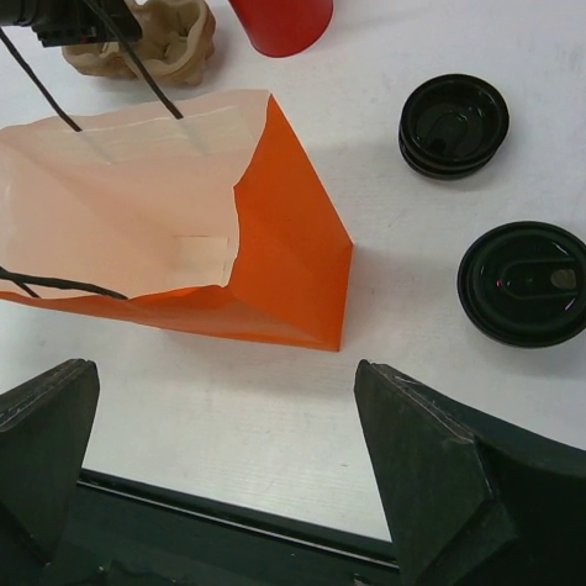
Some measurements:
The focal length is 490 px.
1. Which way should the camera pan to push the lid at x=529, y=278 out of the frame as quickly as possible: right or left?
left
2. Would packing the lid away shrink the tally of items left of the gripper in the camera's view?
no
